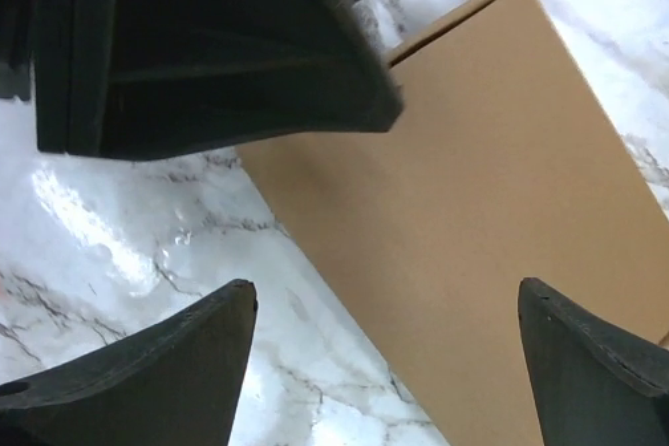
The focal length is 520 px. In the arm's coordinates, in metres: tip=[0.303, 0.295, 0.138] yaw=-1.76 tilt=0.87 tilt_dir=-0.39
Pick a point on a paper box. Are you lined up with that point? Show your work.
Paper box: pixel (509, 205)
Going straight down, the gripper lands at: (351, 263)
Gap right in the picture: about 0.073 m
Gap up in the picture: about 0.024 m
Picture right, in the arm's axes = (cos(yaw), sin(yaw)) = (cos(-1.76), sin(-1.76)) = (-0.188, -0.982)
Picture up, in the arm's axes = (-sin(yaw), cos(yaw)) = (0.982, -0.188)
Move = gap right * picture right + gap up * picture up = 0.073 * (-0.188, -0.982) + 0.024 * (0.982, -0.188) = (0.010, -0.076) m
New position = tip + move = (0.303, 0.295) + (0.010, -0.076) = (0.313, 0.219) m
Distance to move = sqrt(0.010^2 + (-0.076)^2) = 0.077 m
Lined up (within 0.02 m)? 0.077 >= 0.02, so no
